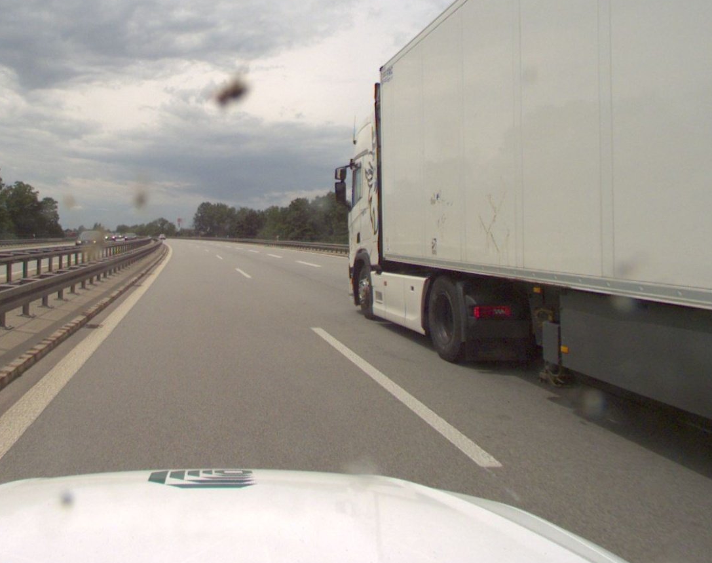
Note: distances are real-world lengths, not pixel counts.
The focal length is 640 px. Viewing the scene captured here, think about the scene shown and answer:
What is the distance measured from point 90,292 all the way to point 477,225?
10.2 meters

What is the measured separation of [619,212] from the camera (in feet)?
15.9

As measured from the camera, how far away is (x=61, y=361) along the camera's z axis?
7.16 metres

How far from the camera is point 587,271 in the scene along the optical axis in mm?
5213

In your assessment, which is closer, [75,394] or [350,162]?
[75,394]

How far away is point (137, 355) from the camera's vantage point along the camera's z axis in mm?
7634

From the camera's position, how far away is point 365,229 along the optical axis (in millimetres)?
11659

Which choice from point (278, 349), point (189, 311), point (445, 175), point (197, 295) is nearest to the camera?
point (445, 175)

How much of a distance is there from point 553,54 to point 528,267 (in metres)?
1.74

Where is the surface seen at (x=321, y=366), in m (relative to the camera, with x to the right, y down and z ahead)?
(-0.44, 0.94, 7.46)

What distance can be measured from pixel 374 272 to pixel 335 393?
5141 mm

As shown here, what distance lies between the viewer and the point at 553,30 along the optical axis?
17.9 ft

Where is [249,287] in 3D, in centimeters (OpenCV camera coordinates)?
(-302, 18, 1772)

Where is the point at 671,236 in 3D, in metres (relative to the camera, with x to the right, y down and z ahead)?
(1.80, -0.29, 4.41)

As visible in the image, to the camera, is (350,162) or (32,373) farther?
(350,162)

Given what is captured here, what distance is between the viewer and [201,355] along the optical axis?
25.6 feet

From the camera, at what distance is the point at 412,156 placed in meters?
8.77

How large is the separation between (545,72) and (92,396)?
15.9 ft

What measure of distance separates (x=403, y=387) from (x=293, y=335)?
3278mm

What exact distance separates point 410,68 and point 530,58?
306 centimetres

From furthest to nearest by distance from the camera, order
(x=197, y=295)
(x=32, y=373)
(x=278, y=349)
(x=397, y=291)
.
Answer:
1. (x=197, y=295)
2. (x=397, y=291)
3. (x=278, y=349)
4. (x=32, y=373)

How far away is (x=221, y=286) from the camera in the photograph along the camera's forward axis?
17946 mm

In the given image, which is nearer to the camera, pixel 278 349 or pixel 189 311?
pixel 278 349
